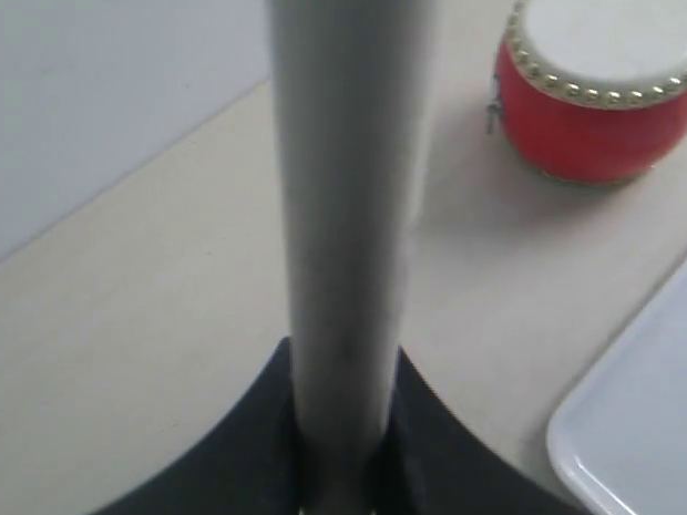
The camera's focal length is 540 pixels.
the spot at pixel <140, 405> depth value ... 16 inches
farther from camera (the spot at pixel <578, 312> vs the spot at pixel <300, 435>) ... the spot at pixel <578, 312>
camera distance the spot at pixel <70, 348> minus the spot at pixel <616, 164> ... 3 inches
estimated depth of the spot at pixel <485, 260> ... 16 inches
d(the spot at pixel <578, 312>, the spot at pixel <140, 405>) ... 12 inches
